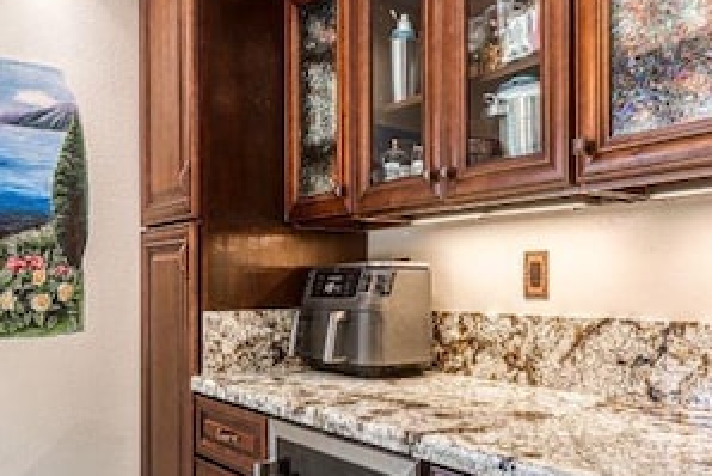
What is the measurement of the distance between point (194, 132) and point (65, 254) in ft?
2.04

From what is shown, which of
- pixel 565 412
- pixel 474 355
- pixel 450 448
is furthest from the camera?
pixel 474 355

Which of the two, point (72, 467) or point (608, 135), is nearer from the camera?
point (608, 135)

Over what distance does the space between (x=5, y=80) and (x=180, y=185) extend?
2.10 ft

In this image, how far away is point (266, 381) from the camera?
204 centimetres

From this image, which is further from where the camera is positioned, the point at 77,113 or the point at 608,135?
the point at 77,113

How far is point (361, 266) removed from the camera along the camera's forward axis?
2143 millimetres

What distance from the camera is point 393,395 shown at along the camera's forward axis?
176 cm

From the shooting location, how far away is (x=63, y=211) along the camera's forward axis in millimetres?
2419

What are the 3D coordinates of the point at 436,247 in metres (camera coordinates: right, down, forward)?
(0.26, 0.04, 2.27)

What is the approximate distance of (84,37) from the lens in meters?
2.53

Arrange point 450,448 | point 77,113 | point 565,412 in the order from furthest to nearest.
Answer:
1. point 77,113
2. point 565,412
3. point 450,448

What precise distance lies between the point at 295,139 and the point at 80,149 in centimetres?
74

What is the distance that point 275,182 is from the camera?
7.91 ft

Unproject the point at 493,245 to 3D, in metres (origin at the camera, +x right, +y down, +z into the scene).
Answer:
(0.41, 0.03, 2.07)

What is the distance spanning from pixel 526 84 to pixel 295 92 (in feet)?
3.21

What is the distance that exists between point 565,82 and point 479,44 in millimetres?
333

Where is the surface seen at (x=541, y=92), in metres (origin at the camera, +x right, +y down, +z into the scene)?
(0.40, -0.31, 1.56)

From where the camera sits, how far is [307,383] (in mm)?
1976

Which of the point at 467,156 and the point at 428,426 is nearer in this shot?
the point at 428,426

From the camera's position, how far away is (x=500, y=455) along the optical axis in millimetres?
1138

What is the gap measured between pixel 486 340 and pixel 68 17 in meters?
1.76

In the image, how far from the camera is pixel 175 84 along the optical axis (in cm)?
241
